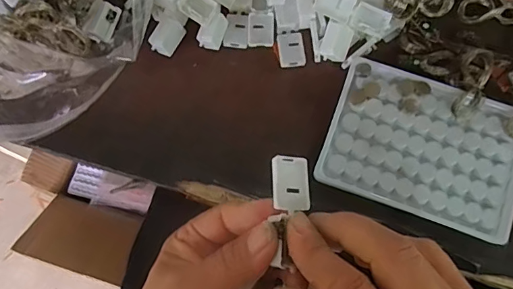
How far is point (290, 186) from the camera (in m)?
0.232
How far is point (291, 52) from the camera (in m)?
0.348
